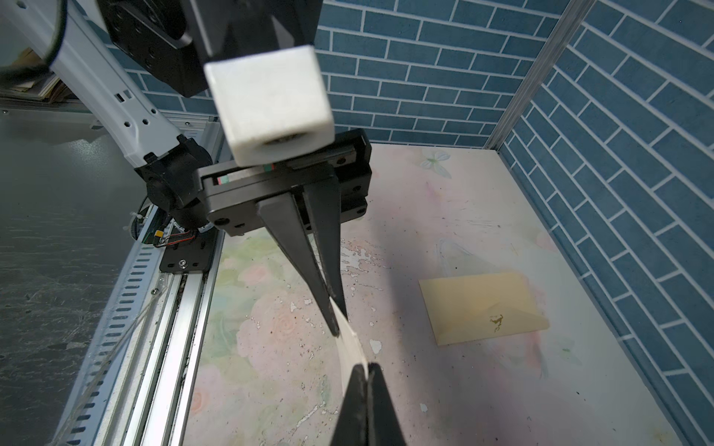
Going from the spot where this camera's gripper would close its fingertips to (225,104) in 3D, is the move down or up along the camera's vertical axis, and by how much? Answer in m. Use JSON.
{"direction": "up", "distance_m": 0.083}

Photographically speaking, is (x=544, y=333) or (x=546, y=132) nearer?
(x=544, y=333)

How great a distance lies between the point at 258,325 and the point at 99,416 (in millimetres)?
192

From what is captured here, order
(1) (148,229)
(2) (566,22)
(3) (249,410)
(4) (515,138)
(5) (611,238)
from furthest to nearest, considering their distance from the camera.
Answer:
(4) (515,138) → (2) (566,22) → (5) (611,238) → (1) (148,229) → (3) (249,410)

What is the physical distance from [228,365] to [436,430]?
0.298 metres

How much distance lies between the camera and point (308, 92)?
0.072 metres

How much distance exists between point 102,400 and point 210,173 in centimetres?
36.6

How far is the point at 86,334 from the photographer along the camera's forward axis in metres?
0.340

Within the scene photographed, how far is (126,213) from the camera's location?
44.7 centimetres

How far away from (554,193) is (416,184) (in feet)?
1.132

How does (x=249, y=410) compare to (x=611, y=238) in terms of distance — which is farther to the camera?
(x=611, y=238)

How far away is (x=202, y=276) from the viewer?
41.3cm

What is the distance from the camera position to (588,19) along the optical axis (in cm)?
54.7

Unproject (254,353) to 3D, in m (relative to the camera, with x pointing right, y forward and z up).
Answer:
(-0.156, 0.361, -0.162)

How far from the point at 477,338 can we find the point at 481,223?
25.7cm

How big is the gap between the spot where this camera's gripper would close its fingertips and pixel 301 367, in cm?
30.8

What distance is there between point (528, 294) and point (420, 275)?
0.220 metres

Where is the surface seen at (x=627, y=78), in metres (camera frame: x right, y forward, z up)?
(0.505, 0.481, 0.279)

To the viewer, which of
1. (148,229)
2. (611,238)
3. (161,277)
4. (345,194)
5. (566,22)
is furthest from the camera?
(566,22)

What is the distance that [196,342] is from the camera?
359 millimetres

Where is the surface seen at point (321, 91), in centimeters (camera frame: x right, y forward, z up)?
(-1.2, 7.3, 3.9)

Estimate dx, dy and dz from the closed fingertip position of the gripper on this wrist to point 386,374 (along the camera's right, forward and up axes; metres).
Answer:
(0.036, 0.279, -0.145)

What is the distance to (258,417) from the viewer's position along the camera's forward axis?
0.322m

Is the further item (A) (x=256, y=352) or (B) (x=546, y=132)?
(B) (x=546, y=132)

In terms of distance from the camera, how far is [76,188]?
45.8 centimetres

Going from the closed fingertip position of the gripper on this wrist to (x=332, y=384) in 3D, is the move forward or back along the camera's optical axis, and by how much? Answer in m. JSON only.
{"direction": "forward", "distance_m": 0.260}

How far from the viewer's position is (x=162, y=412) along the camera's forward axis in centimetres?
31.2
